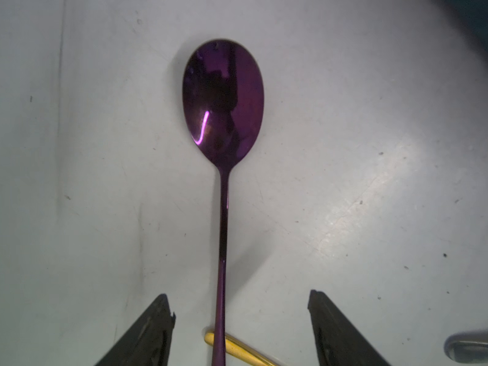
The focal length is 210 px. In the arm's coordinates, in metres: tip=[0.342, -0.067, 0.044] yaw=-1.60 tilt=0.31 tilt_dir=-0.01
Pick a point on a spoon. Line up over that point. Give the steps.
Spoon: at (222, 79)
Where the gripper would land: (235, 264)
Offset right in the image ≈ -0.006 m
Offset up in the image ≈ 0.096 m
Image right, in the arm's axes = (cos(yaw), sin(yaw)) = (cos(-1.60), sin(-1.60)) = (-0.029, -1.000)
Image up, in the arm's axes = (-sin(yaw), cos(yaw)) = (1.000, -0.029)
Move = offset right × image right + offset up × image up = -0.006 × (-0.029, -1.000) + 0.096 × (1.000, -0.029) = (0.096, 0.003) m
New position = tip + move = (0.342, -0.067) + (0.096, 0.003) = (0.438, -0.064) m
Distance to move = √(0.096² + 0.003²) = 0.096 m
Lined up before moving (within 0.02 m)? 0.096 ≥ 0.02, so no
